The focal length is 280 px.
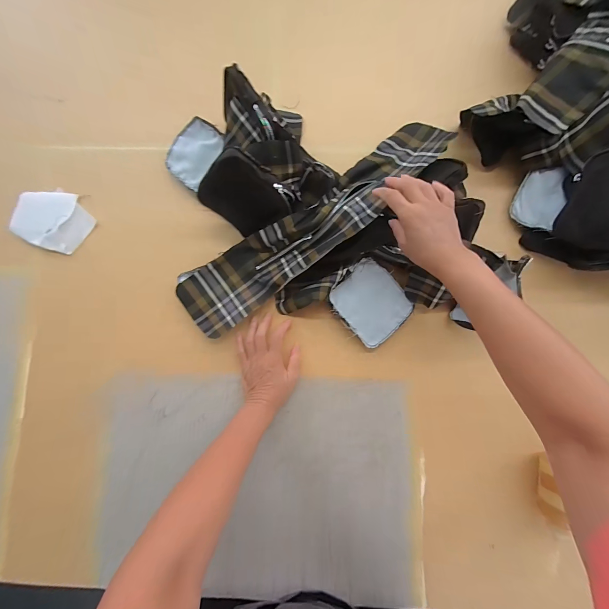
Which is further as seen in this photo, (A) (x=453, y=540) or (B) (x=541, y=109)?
(A) (x=453, y=540)

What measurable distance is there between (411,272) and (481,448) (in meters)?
0.32

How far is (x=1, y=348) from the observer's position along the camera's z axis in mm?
730

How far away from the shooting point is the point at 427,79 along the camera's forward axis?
60.9 cm

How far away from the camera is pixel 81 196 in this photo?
1.776ft

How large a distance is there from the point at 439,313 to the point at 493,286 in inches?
7.09

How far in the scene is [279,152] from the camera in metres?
0.44

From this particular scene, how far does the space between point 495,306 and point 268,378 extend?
33.5 cm

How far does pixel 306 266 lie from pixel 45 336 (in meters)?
0.49

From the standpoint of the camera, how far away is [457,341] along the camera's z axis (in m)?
0.49

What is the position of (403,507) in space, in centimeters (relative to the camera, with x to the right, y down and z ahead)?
(16.8, 34.1, 47.1)

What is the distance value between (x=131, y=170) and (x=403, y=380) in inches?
26.05

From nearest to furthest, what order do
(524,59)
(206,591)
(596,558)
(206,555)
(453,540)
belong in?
(596,558) → (206,555) → (206,591) → (453,540) → (524,59)

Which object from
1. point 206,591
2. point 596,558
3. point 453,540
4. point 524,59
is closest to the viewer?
point 596,558

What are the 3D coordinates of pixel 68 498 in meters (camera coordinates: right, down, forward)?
(-0.455, 0.375, 0.546)

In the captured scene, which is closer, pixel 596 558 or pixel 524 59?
pixel 596 558

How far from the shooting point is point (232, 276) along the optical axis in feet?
1.63

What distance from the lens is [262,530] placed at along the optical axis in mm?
452

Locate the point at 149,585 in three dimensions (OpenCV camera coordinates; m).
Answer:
(-0.124, 0.226, 0.226)

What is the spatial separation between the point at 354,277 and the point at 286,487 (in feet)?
1.23

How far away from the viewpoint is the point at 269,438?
47.9 centimetres

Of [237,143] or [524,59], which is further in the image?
[524,59]

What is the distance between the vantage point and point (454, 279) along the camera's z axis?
0.34 metres
